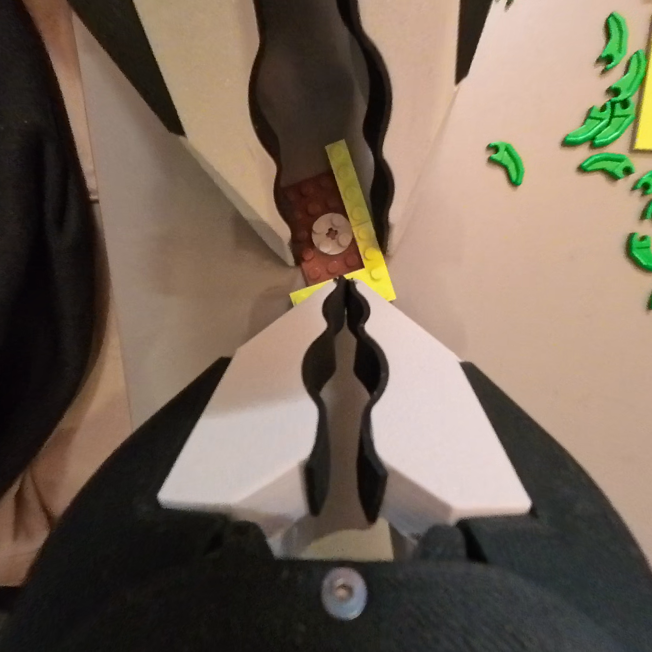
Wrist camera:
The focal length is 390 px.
How far is point (224,14) from where the picture was taken in cm? Leave out the unit.
8.7

What's the distance to point (311,90) from the camera position in cm? Leave out the unit.
15.3

what is distance of point (616,279) to the camera
(in cm) Leave out the unit.
15.0

